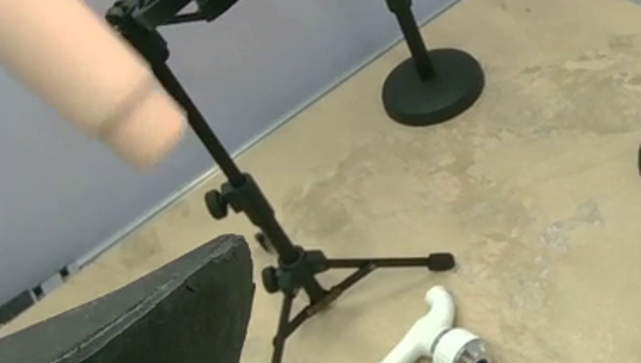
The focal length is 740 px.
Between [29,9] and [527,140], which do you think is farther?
[527,140]

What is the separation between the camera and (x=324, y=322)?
624mm

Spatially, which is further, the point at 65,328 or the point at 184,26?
the point at 184,26

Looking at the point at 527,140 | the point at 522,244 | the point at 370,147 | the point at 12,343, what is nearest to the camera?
the point at 12,343

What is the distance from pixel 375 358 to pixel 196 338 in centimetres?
47.2

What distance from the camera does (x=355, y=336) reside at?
1.977 feet

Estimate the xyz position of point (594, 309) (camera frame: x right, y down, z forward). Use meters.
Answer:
(0.203, 0.096, 0.526)

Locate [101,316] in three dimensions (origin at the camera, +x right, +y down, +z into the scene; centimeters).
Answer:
(-2.9, 1.8, 10.9)

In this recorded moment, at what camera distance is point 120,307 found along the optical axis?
11.2 centimetres

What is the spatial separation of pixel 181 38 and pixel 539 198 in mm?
414

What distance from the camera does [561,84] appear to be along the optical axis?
70.4cm

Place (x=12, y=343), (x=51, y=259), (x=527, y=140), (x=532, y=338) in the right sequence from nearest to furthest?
(x=12, y=343) → (x=532, y=338) → (x=527, y=140) → (x=51, y=259)

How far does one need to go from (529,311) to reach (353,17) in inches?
18.44

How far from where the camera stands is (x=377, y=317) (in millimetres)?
605

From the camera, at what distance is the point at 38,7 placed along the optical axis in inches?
9.72

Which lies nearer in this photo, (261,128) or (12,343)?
(12,343)

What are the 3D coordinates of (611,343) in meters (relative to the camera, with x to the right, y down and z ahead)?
(0.206, 0.116, 0.502)

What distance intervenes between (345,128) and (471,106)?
0.451ft

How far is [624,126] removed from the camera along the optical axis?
0.633m

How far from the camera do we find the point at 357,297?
62.7 cm

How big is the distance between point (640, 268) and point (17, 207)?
0.607 meters

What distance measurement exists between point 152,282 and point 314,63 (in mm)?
788

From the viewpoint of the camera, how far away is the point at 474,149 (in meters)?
0.692
